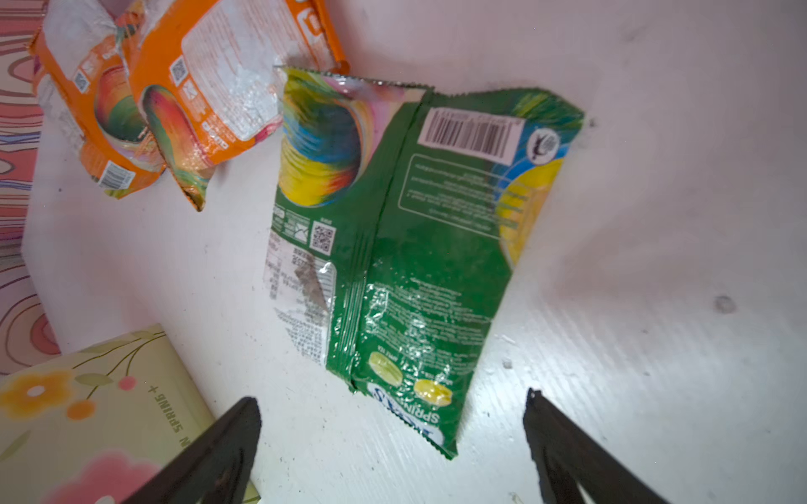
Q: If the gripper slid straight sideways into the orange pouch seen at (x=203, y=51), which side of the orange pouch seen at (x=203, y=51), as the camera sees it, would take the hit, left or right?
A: right
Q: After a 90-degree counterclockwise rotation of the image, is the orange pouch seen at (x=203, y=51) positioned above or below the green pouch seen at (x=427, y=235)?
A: below
